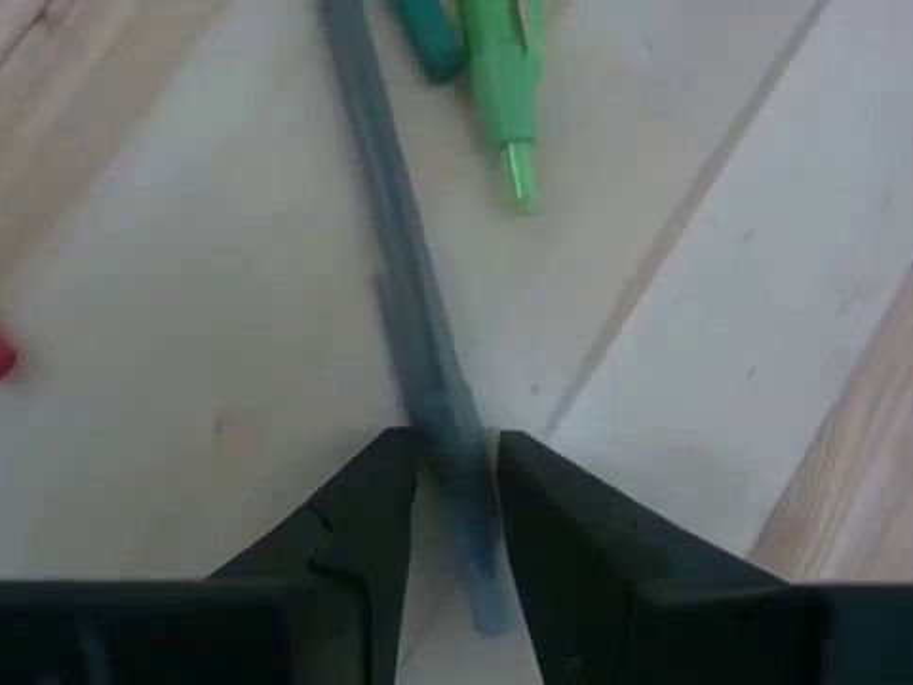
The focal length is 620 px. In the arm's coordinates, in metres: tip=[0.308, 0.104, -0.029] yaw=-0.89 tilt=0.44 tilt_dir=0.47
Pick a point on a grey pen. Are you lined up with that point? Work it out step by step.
Grey pen: at (394, 210)
Going straight down, the gripper lands at: (455, 454)
Error right in the picture ≈ -0.012 m
Error up in the picture ≈ 0.039 m
Picture right, in the arm's axes = (cos(yaw), sin(yaw)) = (cos(-0.89), sin(-0.89)) = (0.629, -0.777)
Picture up, in the arm's axes = (-sin(yaw), cos(yaw)) = (0.777, 0.629)
Move = error right × picture right + error up × picture up = -0.012 × (0.629, -0.777) + 0.039 × (0.777, 0.629) = (0.023, 0.034) m
New position = tip + move = (0.308, 0.104) + (0.023, 0.034) = (0.331, 0.138) m
Length of the move = √(0.023² + 0.034²) = 0.041 m
Lined up (within 0.02 m)? 0.041 ≥ 0.02, so no
